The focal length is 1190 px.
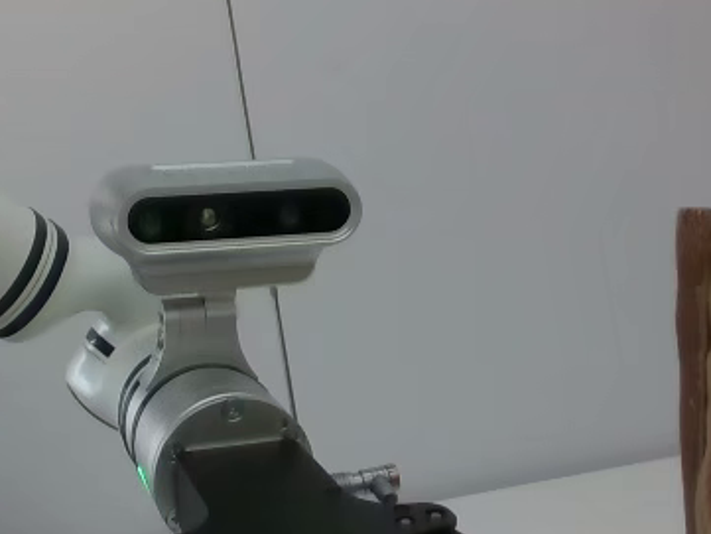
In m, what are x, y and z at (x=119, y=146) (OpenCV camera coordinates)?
(-0.168, -0.086, 0.846)

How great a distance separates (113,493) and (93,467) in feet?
0.079

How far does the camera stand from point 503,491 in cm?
87.3

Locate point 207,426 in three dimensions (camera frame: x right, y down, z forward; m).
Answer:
(-0.053, 0.057, 0.421)

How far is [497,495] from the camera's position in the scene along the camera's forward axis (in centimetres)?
86.6

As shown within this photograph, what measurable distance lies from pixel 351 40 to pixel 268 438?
1.649ft

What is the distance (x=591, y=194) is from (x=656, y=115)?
77 mm

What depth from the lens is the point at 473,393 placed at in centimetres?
90.4

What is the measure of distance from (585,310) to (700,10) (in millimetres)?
239

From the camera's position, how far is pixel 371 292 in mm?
887

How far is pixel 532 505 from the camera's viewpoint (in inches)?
32.98

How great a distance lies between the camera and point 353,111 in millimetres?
878

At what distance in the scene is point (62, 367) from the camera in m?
0.849

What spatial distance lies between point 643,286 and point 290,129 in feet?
0.972

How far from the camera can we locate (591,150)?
92.1cm

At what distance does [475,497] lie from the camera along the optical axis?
867mm

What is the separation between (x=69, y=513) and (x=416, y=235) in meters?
0.328

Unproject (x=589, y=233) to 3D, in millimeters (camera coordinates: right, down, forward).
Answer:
(177, -25, 922)
